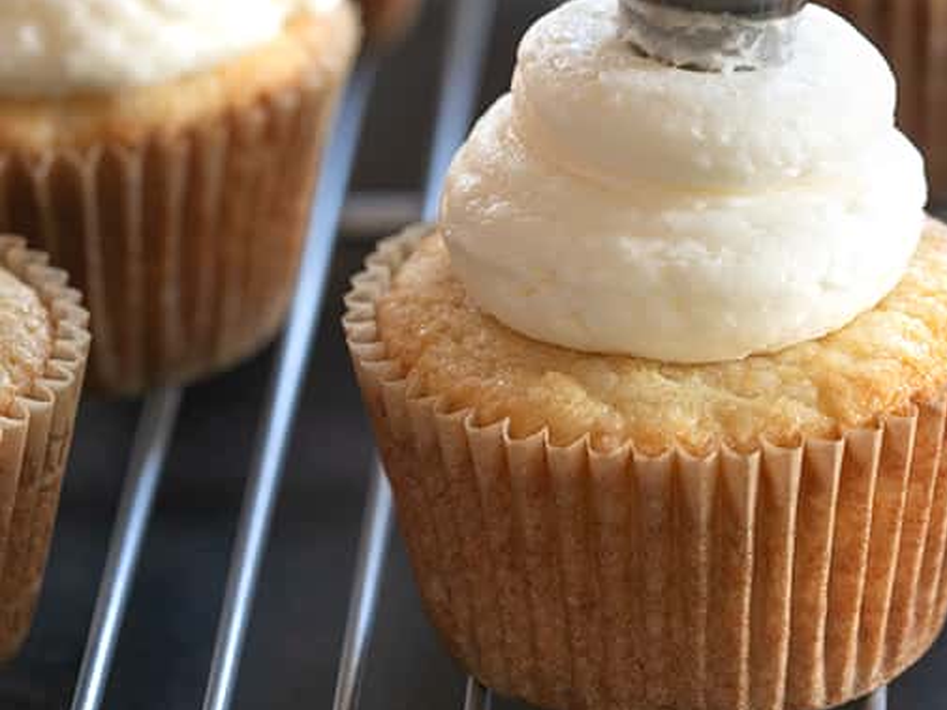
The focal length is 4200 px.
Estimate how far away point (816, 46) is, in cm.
43.1
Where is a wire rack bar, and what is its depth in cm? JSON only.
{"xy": [273, 451], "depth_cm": 49.4}
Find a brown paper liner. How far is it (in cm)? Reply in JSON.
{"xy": [679, 551], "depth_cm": 42.8}
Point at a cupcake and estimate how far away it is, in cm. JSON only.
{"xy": [684, 384], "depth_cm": 42.6}
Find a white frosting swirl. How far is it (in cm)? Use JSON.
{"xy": [683, 192], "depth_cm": 42.6}
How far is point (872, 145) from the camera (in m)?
0.432
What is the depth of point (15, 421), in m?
0.431
